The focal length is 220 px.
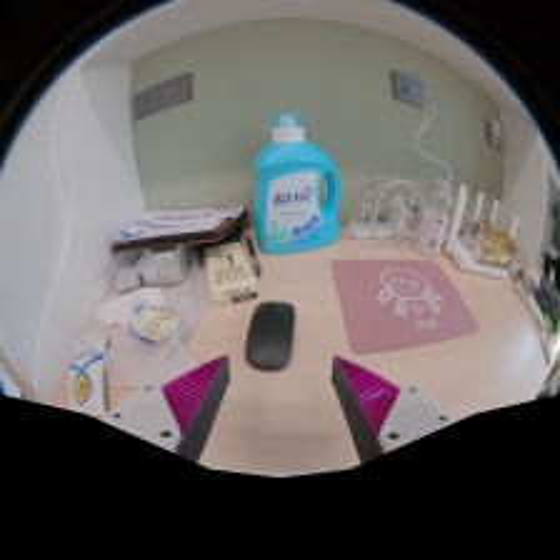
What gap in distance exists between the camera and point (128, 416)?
6.1cm

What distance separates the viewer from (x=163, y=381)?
22.0 centimetres

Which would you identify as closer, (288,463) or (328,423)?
(288,463)

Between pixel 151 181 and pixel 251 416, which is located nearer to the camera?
pixel 251 416

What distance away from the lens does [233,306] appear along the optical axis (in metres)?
0.336

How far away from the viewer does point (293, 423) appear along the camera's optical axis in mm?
194

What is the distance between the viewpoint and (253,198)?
1.671 ft

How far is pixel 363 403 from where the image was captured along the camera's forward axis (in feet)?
0.291

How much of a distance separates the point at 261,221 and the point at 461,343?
1.371 ft

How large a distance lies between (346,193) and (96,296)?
2.051ft

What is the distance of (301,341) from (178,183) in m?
0.480

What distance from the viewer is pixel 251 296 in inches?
13.48

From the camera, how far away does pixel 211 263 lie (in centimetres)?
37.5

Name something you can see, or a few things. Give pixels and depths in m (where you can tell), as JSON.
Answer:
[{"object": "small packages", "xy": [231, 271], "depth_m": 0.356}, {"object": "packet", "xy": [88, 376]}, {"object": "blue detergent bottle", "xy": [293, 191], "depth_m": 0.367}]

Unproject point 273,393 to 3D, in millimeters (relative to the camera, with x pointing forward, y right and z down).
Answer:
(224, -7, 129)

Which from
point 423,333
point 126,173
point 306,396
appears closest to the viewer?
point 306,396

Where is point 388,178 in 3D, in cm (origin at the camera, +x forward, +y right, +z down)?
(45.4, 26.9, -25.0)

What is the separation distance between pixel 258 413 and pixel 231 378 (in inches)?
2.21
